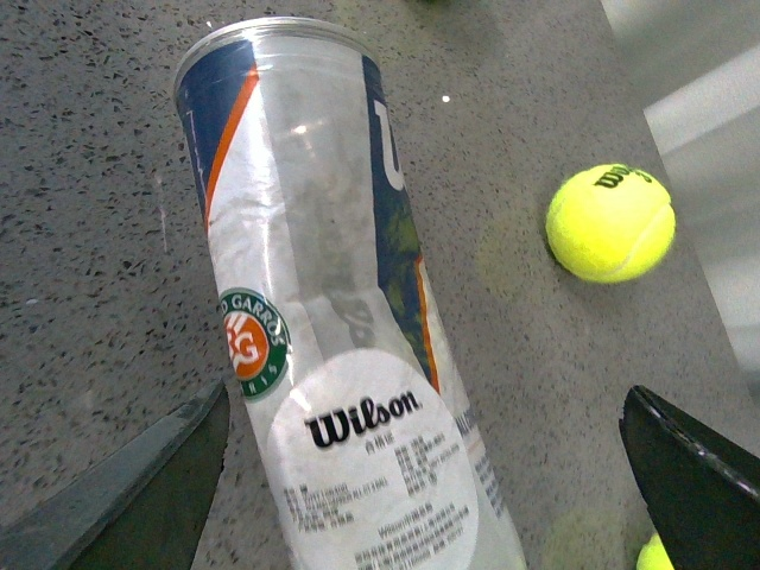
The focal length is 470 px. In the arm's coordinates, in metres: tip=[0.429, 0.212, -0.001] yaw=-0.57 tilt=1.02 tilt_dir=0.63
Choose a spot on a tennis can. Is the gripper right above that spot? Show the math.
Tennis can: at (381, 475)
Spot straight below the gripper: (384, 405)
Error right in the image ≈ 0.000 m
Error up in the image ≈ -0.015 m
Image right, in the arm's axes = (cos(yaw), sin(yaw)) = (cos(-0.57), sin(-0.57)) = (0.842, -0.540)
Image up, in the arm's axes = (-sin(yaw), cos(yaw)) = (0.540, 0.842)
Move = error right × image right + error up × image up = 0.000 × (0.842, -0.540) + (-0.015) × (0.540, 0.842) = (-0.008, -0.013) m
New position = tip + move = (0.429, 0.212) + (-0.008, -0.013) = (0.421, 0.199) m
Length of the move = √((-0.008)² + (-0.013)²) = 0.015 m
Lined up (within 0.02 m)? 0.015 < 0.02, so yes
